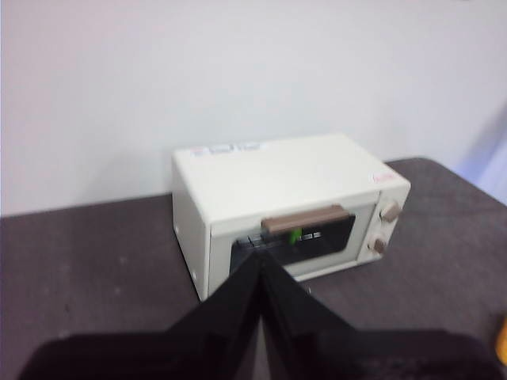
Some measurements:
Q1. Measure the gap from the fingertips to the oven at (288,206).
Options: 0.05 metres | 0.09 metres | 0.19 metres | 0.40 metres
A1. 0.40 metres

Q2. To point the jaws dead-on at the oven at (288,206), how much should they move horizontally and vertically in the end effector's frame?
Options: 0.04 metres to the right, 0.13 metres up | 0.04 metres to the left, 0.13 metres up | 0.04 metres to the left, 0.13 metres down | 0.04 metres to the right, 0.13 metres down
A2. 0.04 metres to the right, 0.13 metres down

